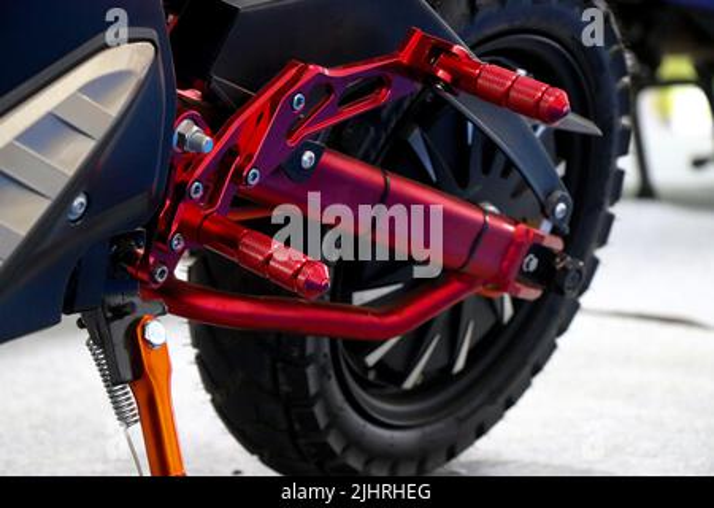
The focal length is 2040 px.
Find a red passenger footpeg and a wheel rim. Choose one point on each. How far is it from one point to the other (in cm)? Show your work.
Red passenger footpeg: pixel (505, 88), depth ≈ 152.1 cm
Wheel rim: pixel (473, 323), depth ≈ 183.7 cm
Gap in the image plane ≈ 18.6 cm
Depth gap = 183.7 − 152.1 = 31.6 cm
Straight-line distance = √(gap in the image plane² + depth gap²) = √(18.6² + 31.6²) = 36.7 cm
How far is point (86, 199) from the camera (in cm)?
134.4
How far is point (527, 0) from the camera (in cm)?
170.6
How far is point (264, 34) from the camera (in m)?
1.481
